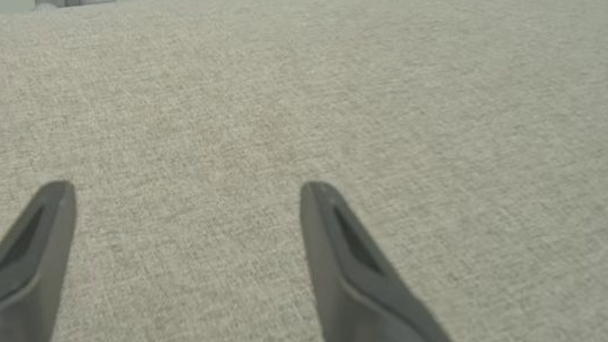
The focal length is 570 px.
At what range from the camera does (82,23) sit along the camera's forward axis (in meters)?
0.27

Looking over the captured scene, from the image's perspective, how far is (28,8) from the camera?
0.56 m

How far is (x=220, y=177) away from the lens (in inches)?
7.02

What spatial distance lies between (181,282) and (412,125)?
116 millimetres

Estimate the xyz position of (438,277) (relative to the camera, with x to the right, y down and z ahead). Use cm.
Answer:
(3.5, 2.9, 16.3)

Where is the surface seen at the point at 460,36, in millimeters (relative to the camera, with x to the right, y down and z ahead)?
(76, -68, 305)

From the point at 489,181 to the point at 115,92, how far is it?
5.35 inches

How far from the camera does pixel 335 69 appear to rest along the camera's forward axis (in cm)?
25.1

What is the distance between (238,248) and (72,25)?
0.572ft

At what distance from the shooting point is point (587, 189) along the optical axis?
0.688 feet

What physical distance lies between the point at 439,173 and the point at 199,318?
10.1cm

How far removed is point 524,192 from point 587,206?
0.02 m

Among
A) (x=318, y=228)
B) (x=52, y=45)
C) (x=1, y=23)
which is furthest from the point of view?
(x=1, y=23)

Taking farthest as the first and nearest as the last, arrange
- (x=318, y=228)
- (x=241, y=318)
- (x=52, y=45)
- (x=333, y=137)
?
(x=52, y=45)
(x=333, y=137)
(x=241, y=318)
(x=318, y=228)

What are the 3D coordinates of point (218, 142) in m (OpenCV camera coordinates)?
(-0.029, -0.010, 0.192)

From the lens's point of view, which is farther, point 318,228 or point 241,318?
point 241,318

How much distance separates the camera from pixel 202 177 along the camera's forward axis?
0.580 ft

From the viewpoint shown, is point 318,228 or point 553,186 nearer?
point 318,228

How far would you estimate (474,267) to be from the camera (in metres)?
0.17

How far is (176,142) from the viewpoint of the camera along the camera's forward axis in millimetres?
188

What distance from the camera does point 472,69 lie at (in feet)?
0.89

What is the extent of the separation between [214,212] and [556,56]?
0.678 ft

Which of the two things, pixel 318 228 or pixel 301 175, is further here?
pixel 301 175
